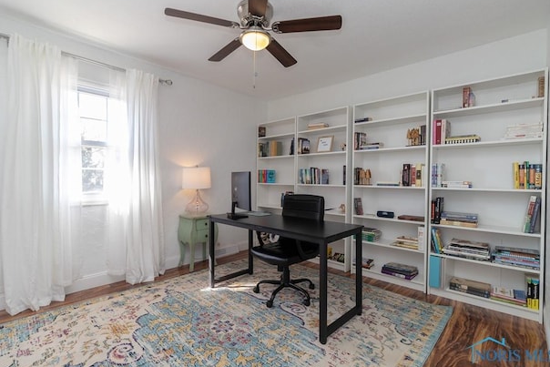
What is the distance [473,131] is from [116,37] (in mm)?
3648

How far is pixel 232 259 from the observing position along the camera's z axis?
373cm

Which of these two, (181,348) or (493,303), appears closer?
(181,348)

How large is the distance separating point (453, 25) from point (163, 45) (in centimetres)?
270

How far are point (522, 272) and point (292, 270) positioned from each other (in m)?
2.24

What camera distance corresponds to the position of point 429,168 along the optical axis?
269cm

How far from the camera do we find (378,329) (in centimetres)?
203

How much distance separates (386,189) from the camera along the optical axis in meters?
3.26

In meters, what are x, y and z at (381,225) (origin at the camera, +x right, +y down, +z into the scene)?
(1.33, 0.52, 3.27)

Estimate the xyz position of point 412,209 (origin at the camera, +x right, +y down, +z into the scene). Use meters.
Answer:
(1.58, 0.31, 3.04)

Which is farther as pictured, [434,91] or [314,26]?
[434,91]

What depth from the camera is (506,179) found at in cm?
246

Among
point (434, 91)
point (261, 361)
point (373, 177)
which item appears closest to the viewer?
point (261, 361)

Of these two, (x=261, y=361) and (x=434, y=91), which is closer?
(x=261, y=361)

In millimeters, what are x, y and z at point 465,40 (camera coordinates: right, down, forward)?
(1816, -1360, 2517)

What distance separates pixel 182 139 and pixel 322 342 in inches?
112

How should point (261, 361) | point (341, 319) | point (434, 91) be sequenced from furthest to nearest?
point (434, 91)
point (341, 319)
point (261, 361)

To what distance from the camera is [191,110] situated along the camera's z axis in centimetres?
362

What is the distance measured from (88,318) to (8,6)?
8.48 feet

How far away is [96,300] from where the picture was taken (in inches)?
96.7

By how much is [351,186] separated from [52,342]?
10.3 feet

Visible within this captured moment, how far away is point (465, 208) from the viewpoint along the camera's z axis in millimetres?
2689

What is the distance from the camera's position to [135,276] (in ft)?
9.42
